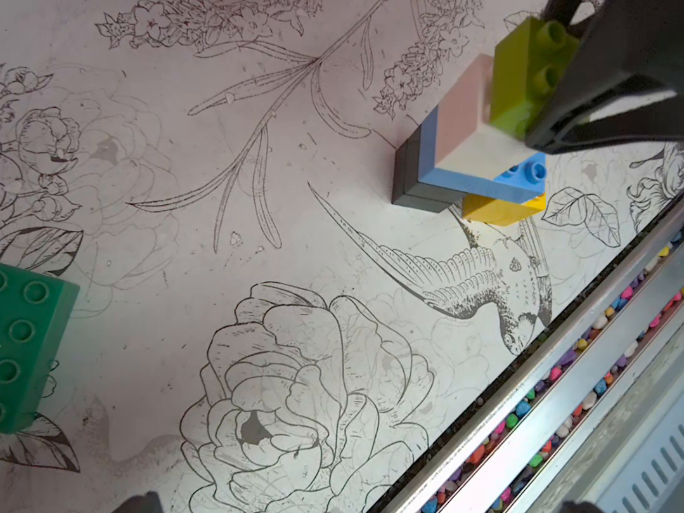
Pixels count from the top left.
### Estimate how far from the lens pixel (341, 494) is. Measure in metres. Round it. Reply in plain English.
0.22 metres.

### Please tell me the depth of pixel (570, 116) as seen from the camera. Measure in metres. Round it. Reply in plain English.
Pixel (570, 116) sits about 0.14 metres away.

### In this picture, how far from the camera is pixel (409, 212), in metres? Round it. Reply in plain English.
Close to 0.26 metres.

